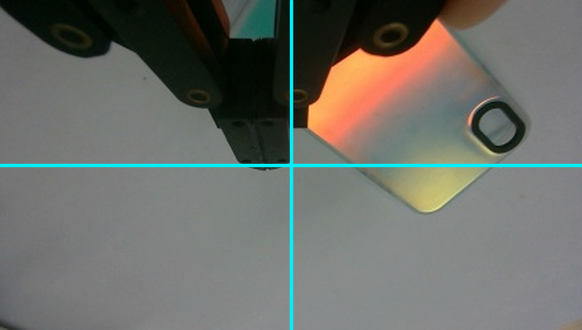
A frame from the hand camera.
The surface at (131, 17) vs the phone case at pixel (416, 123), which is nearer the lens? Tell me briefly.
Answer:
That's the surface at (131, 17).
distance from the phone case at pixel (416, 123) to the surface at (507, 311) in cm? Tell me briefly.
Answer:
roughly 20.4 cm
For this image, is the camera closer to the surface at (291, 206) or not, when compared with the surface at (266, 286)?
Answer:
yes
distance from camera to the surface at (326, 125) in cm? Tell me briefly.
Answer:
15.7 cm from the camera.
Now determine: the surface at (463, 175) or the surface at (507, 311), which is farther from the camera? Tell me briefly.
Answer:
I think the surface at (507, 311).
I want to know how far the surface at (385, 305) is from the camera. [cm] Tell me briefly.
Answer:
Around 23.9 cm.
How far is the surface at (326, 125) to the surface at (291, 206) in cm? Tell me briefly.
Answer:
Somewhere around 5.7 cm.
